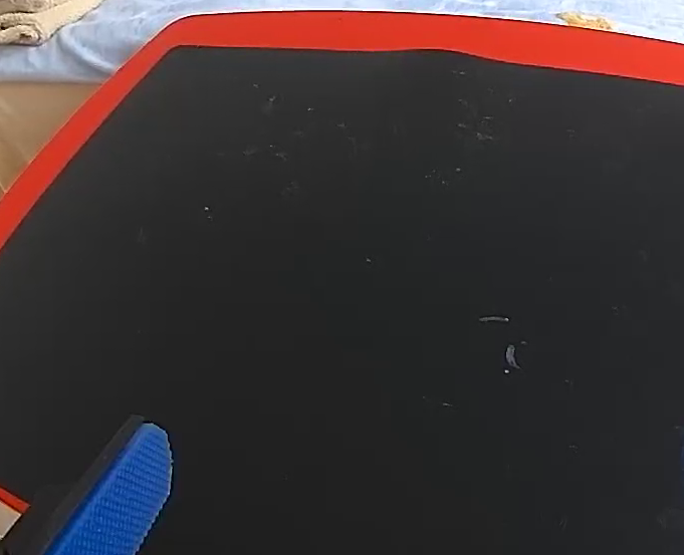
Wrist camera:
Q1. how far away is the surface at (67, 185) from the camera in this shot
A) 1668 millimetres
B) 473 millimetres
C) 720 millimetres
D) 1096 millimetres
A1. B

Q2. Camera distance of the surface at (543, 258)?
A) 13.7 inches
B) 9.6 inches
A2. A

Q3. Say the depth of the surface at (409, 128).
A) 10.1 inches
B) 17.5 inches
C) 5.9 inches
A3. B

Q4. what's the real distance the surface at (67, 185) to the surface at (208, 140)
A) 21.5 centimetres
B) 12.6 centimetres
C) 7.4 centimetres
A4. B

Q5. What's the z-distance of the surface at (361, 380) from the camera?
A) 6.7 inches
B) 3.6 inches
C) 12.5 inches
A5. C

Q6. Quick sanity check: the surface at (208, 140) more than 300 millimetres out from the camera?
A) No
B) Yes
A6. B

